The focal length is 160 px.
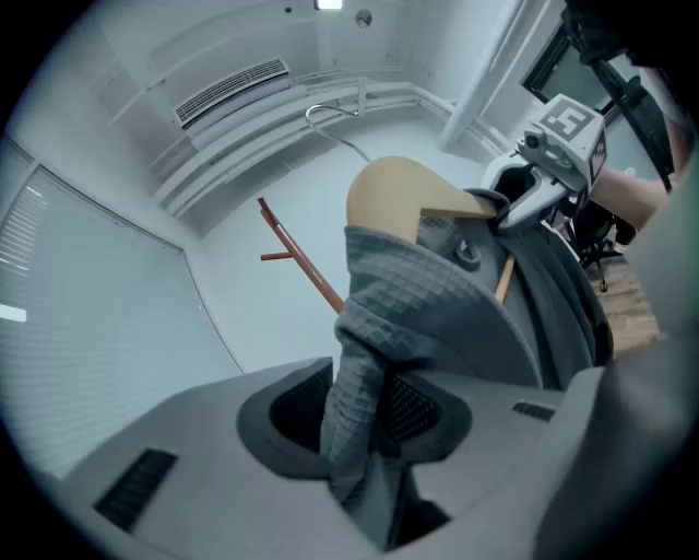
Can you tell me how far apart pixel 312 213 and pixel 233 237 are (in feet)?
2.02

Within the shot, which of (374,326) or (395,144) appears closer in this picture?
(374,326)

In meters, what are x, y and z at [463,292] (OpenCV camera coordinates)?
(0.060, 0.007, 0.077)

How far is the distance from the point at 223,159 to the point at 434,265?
1420mm

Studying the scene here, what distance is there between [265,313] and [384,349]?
1017 millimetres

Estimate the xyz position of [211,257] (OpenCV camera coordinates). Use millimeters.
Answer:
(-1025, -154, 999)

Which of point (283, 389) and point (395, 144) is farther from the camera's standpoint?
point (395, 144)

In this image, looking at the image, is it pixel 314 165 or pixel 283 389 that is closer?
pixel 283 389

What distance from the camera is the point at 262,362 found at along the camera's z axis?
0.86 m

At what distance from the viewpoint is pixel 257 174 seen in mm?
1134

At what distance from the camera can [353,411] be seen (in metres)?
0.08

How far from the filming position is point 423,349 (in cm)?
8.3

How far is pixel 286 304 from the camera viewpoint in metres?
0.94

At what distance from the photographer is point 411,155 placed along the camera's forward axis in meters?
1.24

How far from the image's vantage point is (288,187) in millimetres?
1109

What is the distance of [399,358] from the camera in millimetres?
82

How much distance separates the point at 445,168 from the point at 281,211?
1475mm

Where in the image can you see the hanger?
[392, 190]
